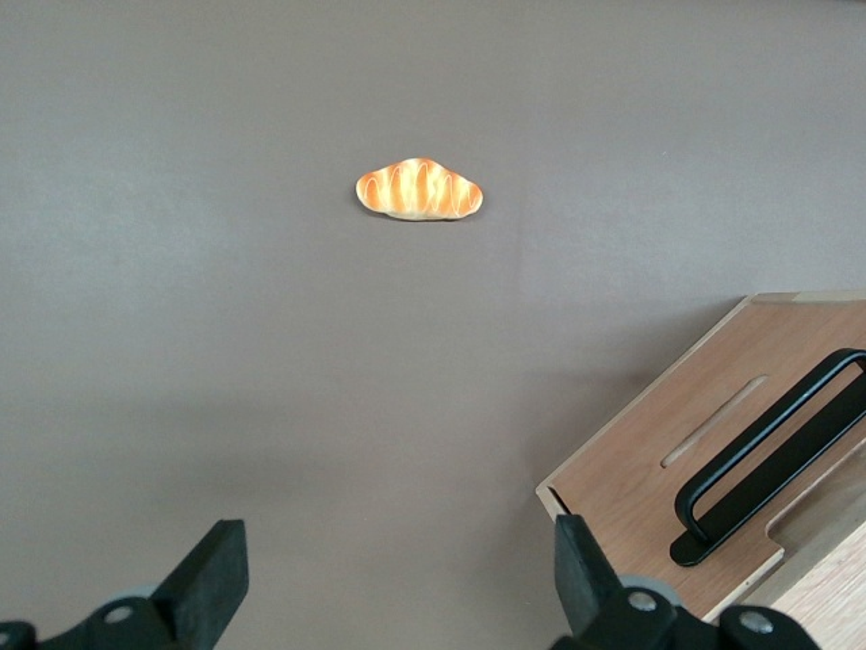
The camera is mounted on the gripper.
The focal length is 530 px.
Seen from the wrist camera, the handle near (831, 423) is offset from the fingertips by 26.7 centimeters to the right.
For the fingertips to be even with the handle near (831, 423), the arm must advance 16.8 centimeters.
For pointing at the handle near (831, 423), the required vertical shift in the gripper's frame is down.
